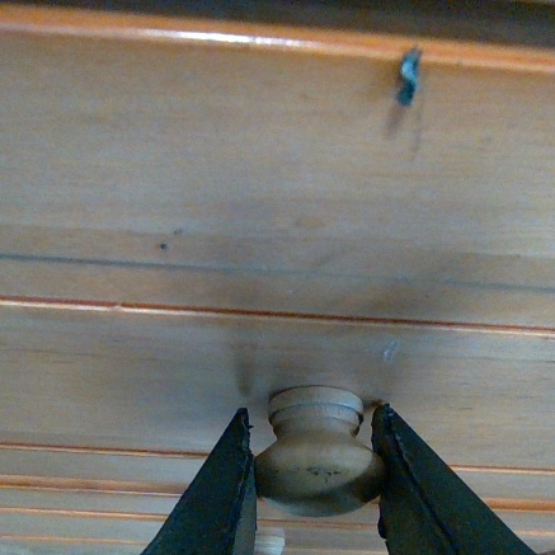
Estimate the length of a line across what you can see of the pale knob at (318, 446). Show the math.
True span: about 2.2 cm
Endpoints: (315, 386), (323, 514)
Span in the image = sqrt((323 - 315)^2 + (514 - 386)^2) = 128 px
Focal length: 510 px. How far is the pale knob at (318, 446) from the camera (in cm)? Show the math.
Distance from the camera = focal length * true span / span in the image = 510 * 2.2 / 128 = 8.8 cm
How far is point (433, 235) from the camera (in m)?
0.056
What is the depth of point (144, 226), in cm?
5.7
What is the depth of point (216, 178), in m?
0.051
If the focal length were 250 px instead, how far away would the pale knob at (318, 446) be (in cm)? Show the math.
Distance from the camera = focal length * true span / span in the image = 250 * 2.2 / 128 = 4.3 cm
